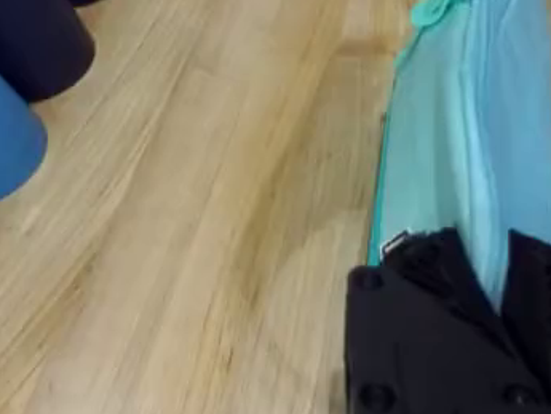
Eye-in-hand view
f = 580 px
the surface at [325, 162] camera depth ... 31.8 centimetres.
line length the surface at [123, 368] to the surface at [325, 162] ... 14.4 centimetres.
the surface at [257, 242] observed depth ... 29.7 centimetres.
